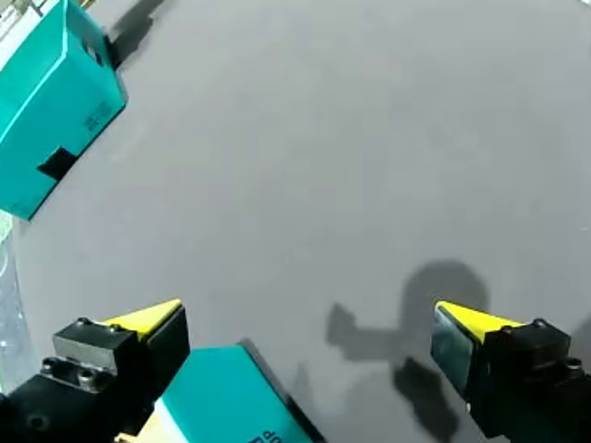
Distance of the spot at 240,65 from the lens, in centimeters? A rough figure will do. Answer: 41cm
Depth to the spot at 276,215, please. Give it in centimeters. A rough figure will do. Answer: 33cm
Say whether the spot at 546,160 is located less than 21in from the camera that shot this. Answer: yes
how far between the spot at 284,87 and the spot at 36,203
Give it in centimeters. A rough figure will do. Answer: 48cm
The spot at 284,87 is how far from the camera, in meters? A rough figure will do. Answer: 0.37m
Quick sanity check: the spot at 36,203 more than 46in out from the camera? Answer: no
